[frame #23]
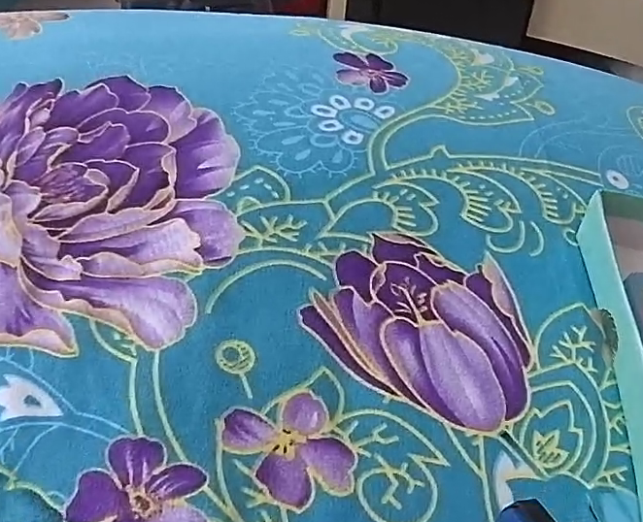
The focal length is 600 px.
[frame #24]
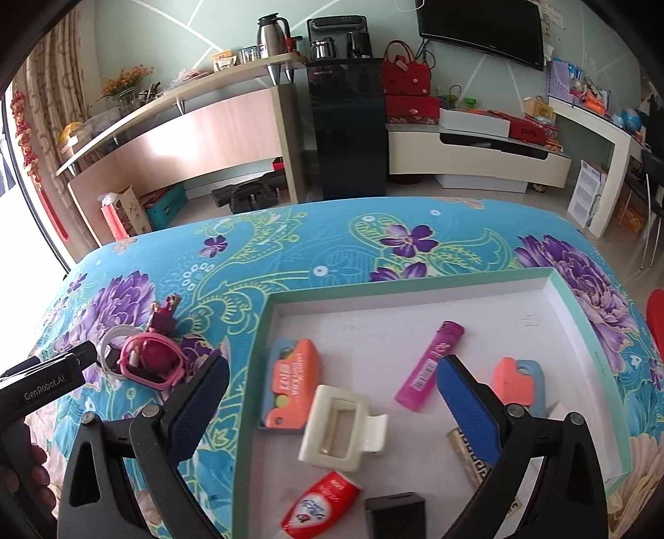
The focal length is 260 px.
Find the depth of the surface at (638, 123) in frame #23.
Looks like 35.9 cm.
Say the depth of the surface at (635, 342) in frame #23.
That's 19.9 cm.
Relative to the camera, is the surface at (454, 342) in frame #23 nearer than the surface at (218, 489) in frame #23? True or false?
false
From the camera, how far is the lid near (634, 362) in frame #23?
19.9 cm, roughly.
